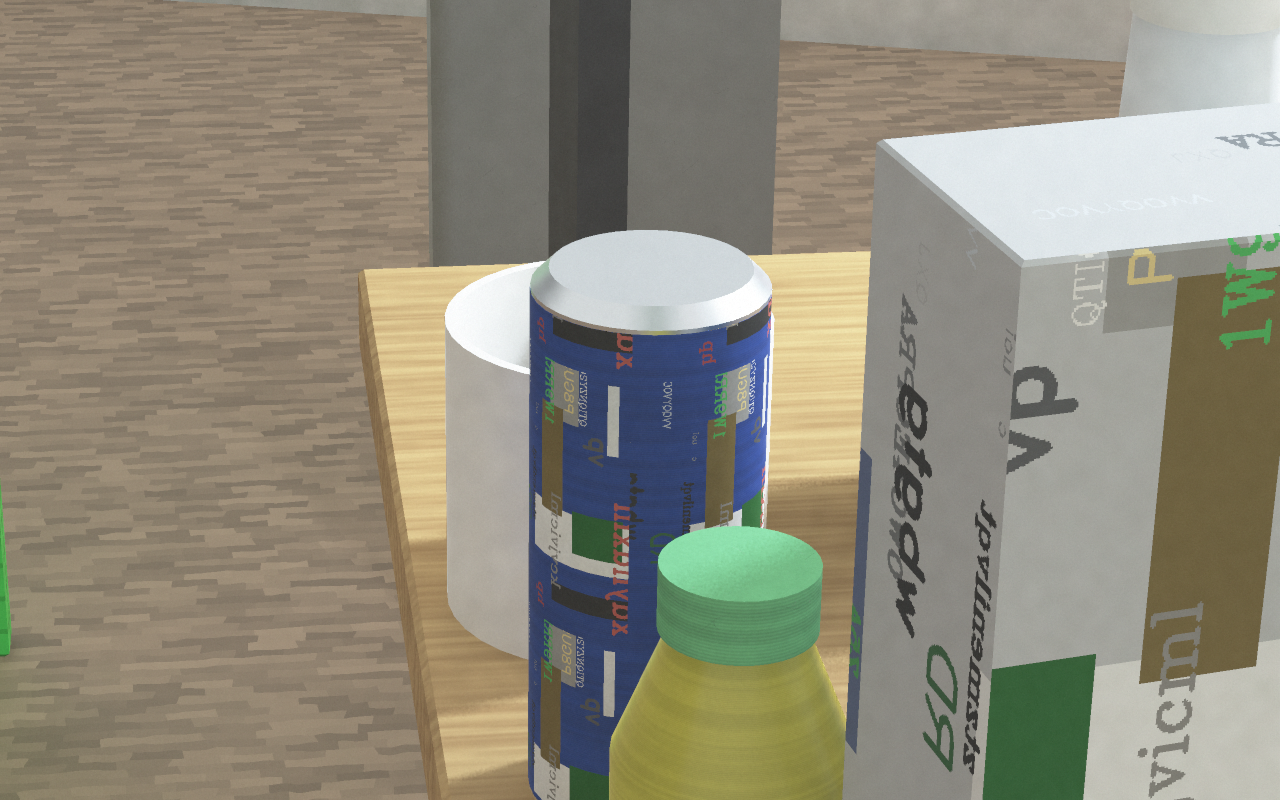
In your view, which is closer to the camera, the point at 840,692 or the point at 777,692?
the point at 777,692

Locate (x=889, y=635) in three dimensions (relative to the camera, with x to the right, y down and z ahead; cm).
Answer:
(4.2, 3.9, 51.8)

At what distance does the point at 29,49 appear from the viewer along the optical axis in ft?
12.107

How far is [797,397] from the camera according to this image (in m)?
0.942

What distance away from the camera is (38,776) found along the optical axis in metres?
2.179

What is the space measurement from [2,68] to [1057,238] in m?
3.285

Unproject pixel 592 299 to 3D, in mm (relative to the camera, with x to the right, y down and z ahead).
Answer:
(-10, -21, 658)

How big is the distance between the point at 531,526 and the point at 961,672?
0.716 ft

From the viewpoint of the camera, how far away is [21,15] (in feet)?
12.511

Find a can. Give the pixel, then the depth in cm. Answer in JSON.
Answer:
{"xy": [629, 465], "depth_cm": 66.6}

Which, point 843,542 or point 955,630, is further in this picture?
point 843,542

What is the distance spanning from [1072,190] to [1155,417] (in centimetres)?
3.8

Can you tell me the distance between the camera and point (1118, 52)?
3717 mm

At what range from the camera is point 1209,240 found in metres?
0.460

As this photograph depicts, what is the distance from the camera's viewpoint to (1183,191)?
479 mm

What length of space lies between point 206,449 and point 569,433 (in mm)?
2040

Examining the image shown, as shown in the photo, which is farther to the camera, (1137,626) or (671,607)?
(671,607)

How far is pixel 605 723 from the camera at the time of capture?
69.3 cm
